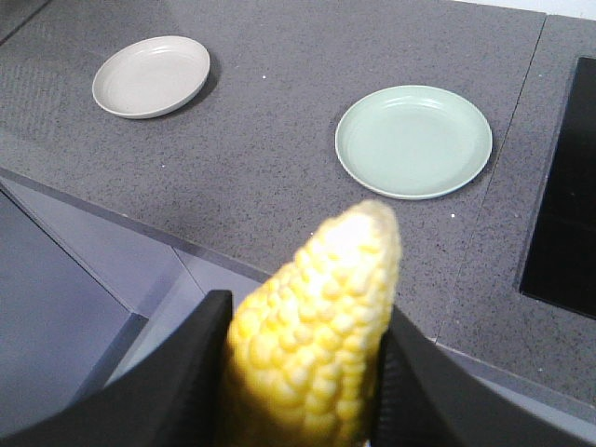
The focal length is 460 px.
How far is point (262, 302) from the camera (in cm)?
10.2
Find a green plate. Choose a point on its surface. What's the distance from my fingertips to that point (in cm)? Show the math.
Where the fingertips would meet: pixel (296, 323), depth ~ 12.0 cm
Green plate: pixel (414, 141), depth ~ 61.7 cm
Ahead = object depth - fingertip depth = 61.7 - 12.0 = 49.7 cm
Right of the fingertips ~ 15.8 cm
Down from the fingertips ~ -12.0 cm
Total distance = sqrt(ahead**2 + right**2 + down**2) = sqrt(49.7**2 + 15.8**2 + (-12.0)**2) = 53.5 cm
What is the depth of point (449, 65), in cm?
69.9
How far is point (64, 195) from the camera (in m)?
0.686
